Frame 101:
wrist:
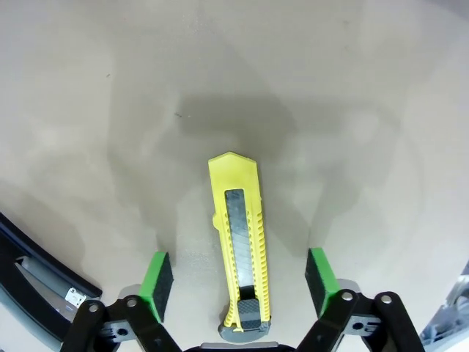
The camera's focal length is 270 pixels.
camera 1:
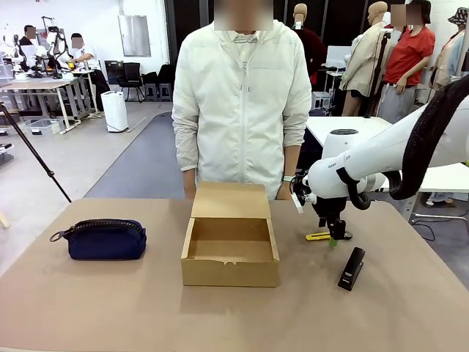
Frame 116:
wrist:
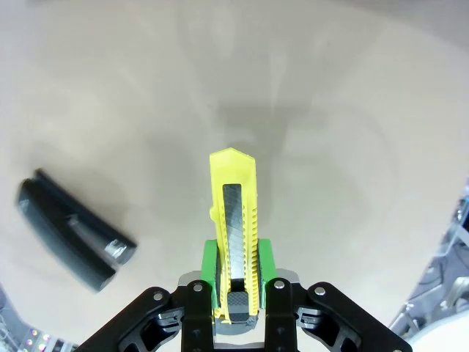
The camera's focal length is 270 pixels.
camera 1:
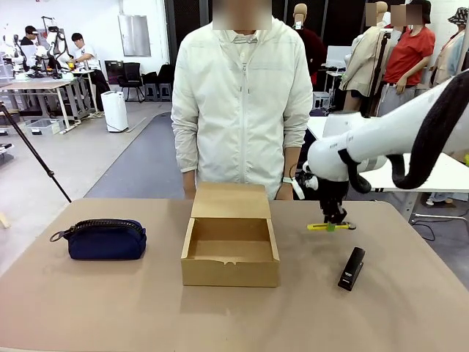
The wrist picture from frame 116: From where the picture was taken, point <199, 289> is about 10 cm away.
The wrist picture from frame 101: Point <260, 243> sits 14 cm from the camera.
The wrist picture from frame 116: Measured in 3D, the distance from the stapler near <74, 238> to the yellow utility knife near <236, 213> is 14 cm.
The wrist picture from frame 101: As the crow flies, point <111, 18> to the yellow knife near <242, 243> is 13 cm.
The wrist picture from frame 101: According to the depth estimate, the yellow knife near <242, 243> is 14 cm from the camera.
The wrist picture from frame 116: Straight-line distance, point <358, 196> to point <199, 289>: 16 cm.
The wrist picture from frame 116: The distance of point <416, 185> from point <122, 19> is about 27 cm.
